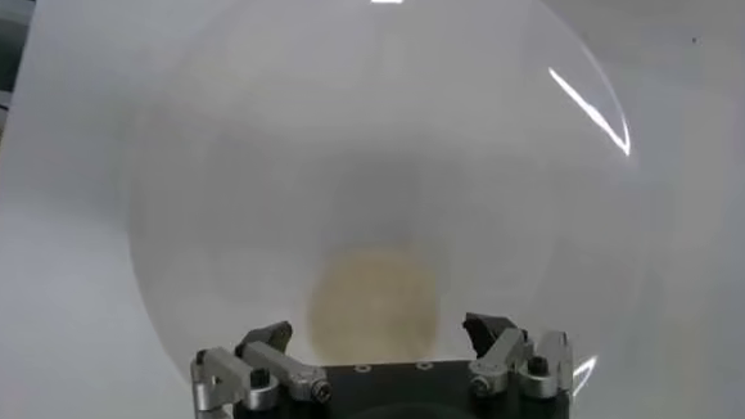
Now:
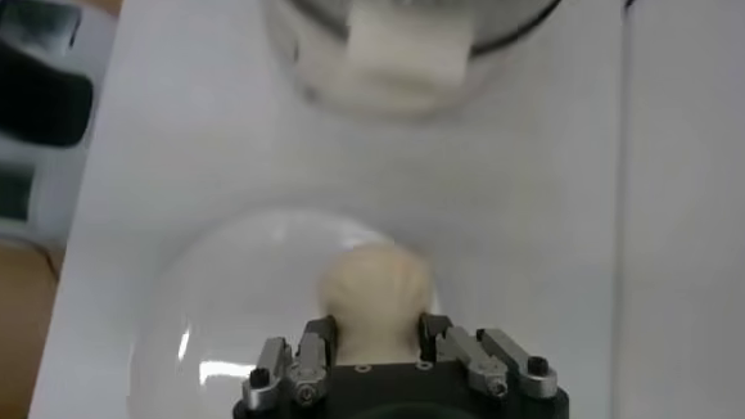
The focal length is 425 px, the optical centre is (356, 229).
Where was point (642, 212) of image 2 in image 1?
out of view
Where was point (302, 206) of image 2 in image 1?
out of view
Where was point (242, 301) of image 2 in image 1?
[319, 97]
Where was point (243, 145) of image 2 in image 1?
out of view
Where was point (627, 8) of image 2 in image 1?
out of view
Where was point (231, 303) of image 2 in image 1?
[303, 99]
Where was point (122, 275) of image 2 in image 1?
[131, 41]
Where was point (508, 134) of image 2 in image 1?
out of view
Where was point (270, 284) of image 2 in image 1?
[364, 75]
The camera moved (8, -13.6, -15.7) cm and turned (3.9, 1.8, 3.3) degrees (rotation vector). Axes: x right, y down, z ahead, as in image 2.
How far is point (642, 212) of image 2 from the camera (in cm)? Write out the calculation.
In image 1: out of view, so can't triangulate
Depth ≈ 47.7 cm
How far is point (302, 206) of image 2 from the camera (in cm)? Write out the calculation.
In image 1: out of view, so can't triangulate
Depth ≈ 45.6 cm
